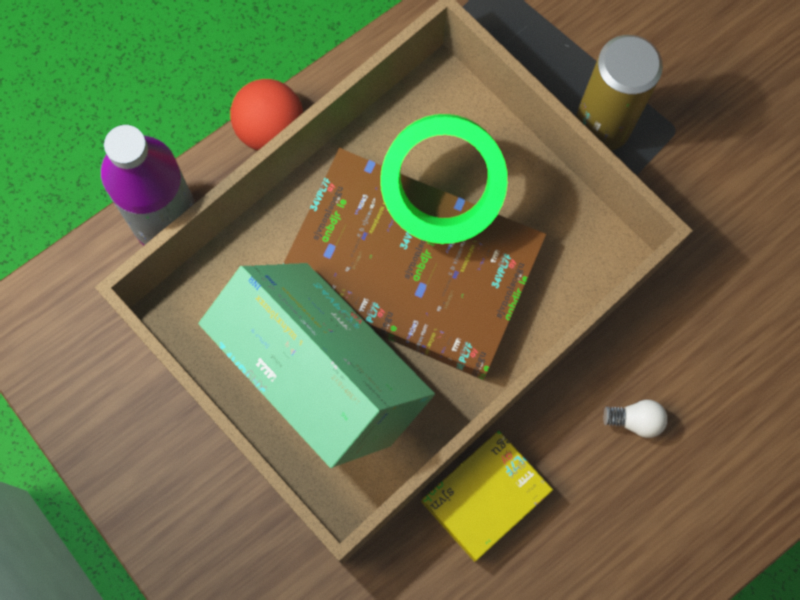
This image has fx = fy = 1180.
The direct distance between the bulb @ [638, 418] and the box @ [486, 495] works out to 14.5 centimeters.
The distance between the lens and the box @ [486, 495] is 98.5 centimeters.
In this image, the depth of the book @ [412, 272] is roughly 102.6 centimeters.
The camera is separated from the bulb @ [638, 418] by 100.2 centimeters.
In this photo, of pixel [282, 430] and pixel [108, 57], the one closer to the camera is pixel [282, 430].
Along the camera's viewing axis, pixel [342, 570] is 99.4 centimeters out.
